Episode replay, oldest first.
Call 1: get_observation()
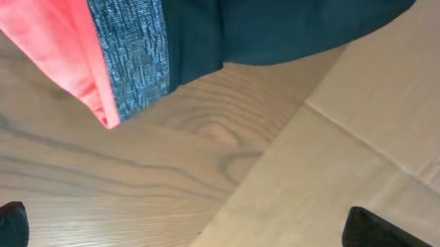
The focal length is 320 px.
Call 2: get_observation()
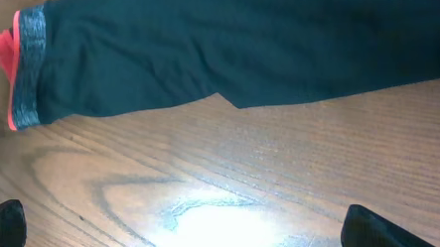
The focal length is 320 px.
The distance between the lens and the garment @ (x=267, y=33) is 32.7 centimeters.
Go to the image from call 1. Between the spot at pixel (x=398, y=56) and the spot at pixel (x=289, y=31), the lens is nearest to the spot at pixel (x=289, y=31).
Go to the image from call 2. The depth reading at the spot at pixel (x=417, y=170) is 28.4 centimeters.
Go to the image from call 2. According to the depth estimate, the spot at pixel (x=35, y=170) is 38.7 centimeters from the camera.
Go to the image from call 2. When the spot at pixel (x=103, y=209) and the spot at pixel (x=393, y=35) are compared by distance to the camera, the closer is the spot at pixel (x=393, y=35).
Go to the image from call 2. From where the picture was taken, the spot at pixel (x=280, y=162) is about 31.2 centimeters away.
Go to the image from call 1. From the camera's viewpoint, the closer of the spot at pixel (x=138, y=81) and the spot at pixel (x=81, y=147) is the spot at pixel (x=138, y=81).
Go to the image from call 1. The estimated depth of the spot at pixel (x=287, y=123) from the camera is 49.7 centimeters.
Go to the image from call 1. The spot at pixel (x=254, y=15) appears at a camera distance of 19.6 centimeters.
